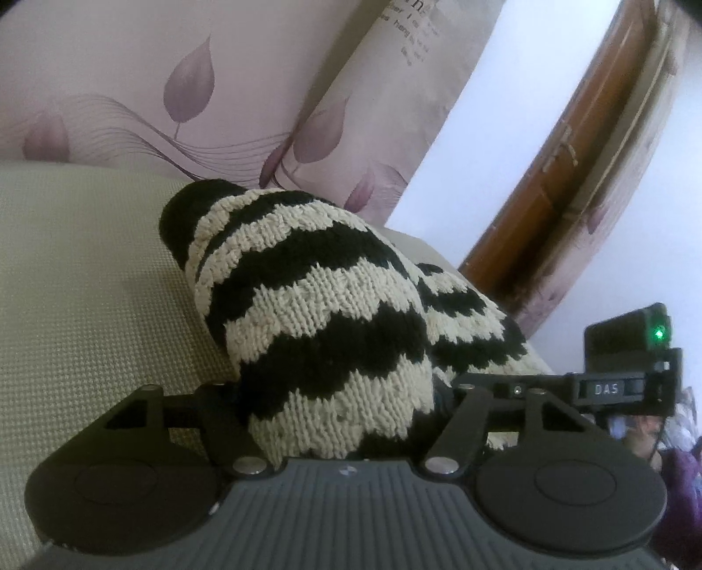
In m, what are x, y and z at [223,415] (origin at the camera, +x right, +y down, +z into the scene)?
(-0.034, 0.033, 0.081)

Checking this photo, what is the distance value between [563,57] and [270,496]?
94.6cm

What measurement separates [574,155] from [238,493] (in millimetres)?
1245

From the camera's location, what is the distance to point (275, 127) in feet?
1.106

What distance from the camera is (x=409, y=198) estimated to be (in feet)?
1.970

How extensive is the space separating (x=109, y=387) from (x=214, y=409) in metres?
0.077

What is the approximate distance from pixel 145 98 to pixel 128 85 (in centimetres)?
2.4

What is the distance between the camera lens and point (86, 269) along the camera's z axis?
15.2 cm

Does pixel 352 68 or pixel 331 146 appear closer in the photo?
pixel 352 68

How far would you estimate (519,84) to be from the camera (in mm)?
520

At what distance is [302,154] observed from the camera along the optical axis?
362mm

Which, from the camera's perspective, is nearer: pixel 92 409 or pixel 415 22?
pixel 92 409

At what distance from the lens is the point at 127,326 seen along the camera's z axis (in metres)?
0.147

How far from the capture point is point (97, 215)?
7.46 inches

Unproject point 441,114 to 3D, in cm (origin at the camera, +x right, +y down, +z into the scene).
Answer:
(14.8, -28.4, 45.3)

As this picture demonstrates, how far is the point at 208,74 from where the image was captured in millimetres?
249

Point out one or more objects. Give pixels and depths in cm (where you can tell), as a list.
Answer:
- cream woven mat (88, 285): 14.6 cm
- black-and-cream striped knit garment (334, 316)

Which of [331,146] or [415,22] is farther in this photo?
[331,146]
